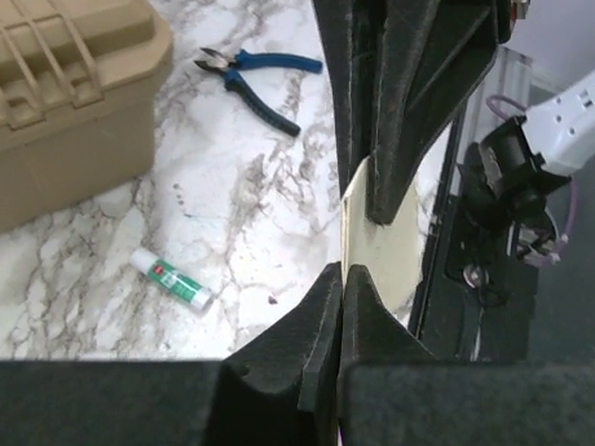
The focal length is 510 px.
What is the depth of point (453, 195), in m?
0.625
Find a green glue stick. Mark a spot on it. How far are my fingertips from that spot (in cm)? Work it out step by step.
Where the fingertips would meet: at (347, 276), depth ≈ 14.9 cm
Green glue stick: at (146, 263), depth ≈ 46.3 cm
Forward = object depth − fingertip depth = 46.3 − 14.9 = 31.4 cm
Right of the fingertips ≈ -19.8 cm
Down from the fingertips ≈ 2.8 cm
Total distance = √(forward² + right² + down²) = √(31.4² + (-19.8)² + 2.8²) = 37.2 cm
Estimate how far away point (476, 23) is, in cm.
17.0
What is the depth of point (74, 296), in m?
0.448
